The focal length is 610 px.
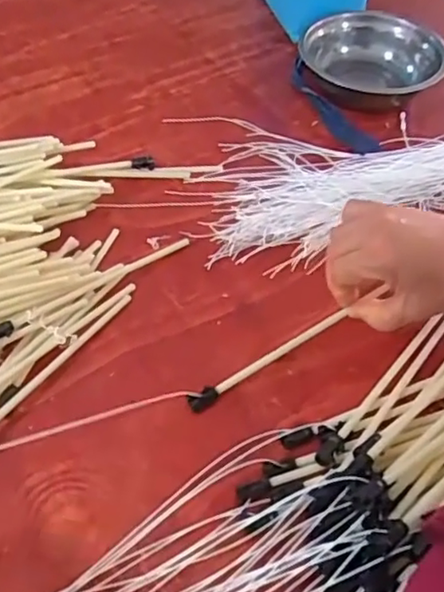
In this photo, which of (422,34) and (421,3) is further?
(421,3)

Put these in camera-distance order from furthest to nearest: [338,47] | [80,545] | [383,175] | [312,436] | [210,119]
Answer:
[338,47] > [210,119] > [383,175] > [312,436] > [80,545]

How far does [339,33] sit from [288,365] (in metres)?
0.46

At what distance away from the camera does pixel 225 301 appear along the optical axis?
524mm

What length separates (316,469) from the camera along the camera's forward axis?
43.5 centimetres

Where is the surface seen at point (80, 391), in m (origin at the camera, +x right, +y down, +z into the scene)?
(-0.110, 0.073, 0.469)

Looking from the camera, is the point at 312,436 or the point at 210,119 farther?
the point at 210,119

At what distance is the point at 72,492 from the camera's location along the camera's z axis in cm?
42.4

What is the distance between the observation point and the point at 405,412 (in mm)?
467

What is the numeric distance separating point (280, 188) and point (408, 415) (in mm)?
248

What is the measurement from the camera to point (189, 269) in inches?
21.31

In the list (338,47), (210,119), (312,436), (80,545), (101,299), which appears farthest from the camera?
(338,47)

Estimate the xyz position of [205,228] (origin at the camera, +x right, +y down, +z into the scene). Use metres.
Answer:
(-0.016, -0.063, 0.563)

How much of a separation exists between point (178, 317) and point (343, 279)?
0.14 meters

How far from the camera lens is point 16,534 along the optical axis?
0.40m

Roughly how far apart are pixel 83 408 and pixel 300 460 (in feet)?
0.54

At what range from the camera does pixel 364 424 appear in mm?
461

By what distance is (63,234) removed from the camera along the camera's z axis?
54.2 cm

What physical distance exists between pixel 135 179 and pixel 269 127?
0.17 m

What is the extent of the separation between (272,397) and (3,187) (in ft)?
1.00

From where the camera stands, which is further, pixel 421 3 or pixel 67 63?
pixel 421 3

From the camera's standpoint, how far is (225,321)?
51.4cm

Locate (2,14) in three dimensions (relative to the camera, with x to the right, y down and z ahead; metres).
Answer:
(-0.297, -0.380, 0.787)
